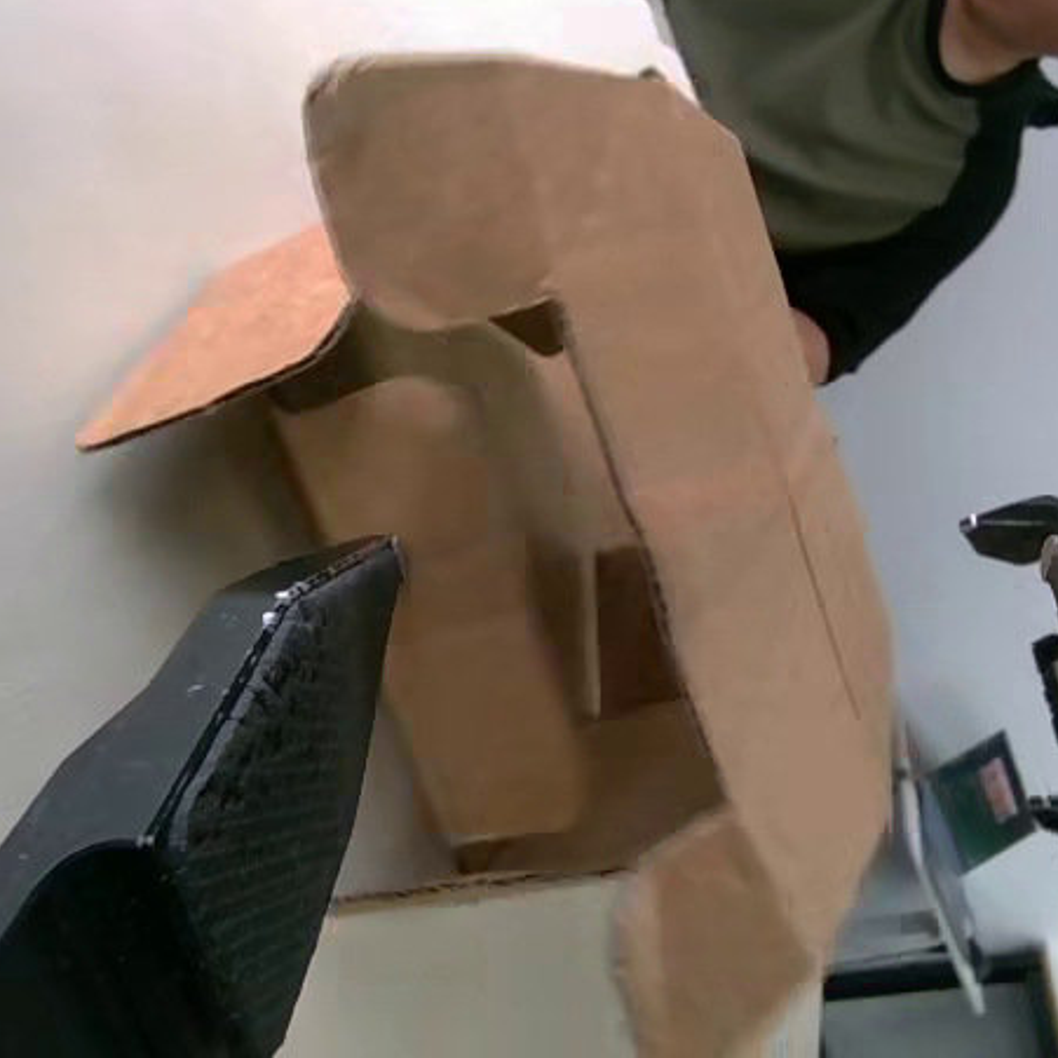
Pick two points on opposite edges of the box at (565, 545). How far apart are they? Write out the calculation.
Physical size ≈ 10.1 cm
Edges: (308, 133), (824, 961)
Apparent size = √((824 - 308)² + (961 - 133)²) = 976 px
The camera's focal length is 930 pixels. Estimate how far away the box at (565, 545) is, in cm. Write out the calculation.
Distance from the camera = focal length · physical size / apparent size = 930 · 10.1 / 976 = 9.6 cm
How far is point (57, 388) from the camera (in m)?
0.105
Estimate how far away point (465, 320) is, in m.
0.091
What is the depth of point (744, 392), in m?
0.121
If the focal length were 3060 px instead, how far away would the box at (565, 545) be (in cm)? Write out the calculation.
Distance from the camera = focal length · physical size / apparent size = 3060 · 10.1 / 976 = 31.7 cm
